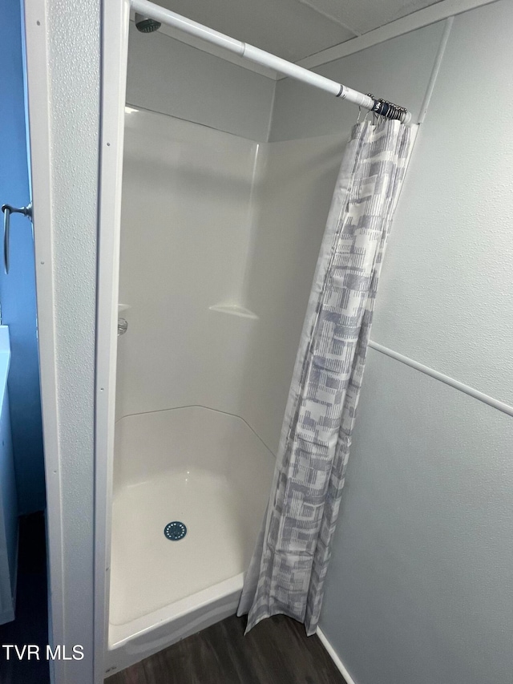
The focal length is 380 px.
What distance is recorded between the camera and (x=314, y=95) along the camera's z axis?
4.77ft

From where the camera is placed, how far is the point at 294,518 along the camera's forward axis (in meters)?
1.26

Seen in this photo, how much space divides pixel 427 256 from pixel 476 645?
0.96 m

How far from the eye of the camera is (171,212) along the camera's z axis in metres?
1.65

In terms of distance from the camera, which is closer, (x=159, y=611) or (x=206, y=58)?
(x=159, y=611)

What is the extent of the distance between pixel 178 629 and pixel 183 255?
4.76 feet

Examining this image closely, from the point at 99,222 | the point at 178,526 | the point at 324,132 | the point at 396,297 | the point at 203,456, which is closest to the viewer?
the point at 99,222

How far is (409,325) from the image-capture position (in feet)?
3.43

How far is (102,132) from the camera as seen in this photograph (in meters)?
0.66

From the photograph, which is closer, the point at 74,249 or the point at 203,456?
the point at 74,249

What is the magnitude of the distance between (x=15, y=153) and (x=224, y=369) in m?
1.21

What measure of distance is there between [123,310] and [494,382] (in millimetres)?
1390

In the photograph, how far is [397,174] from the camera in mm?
1016

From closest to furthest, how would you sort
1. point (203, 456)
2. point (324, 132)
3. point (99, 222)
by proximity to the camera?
point (99, 222)
point (324, 132)
point (203, 456)

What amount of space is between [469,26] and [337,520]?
1439 mm

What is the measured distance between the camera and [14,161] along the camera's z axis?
4.24 feet

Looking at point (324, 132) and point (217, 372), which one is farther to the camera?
point (217, 372)

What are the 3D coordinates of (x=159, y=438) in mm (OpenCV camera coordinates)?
(-495, 489, 1932)

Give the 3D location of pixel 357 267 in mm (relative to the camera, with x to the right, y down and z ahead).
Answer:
(274, -203, 1034)

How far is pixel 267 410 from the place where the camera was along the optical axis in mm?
1760

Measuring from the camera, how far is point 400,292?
1.07 meters

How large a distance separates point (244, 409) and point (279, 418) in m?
0.31

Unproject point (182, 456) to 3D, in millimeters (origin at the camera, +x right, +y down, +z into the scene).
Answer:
(-395, 610, 2021)
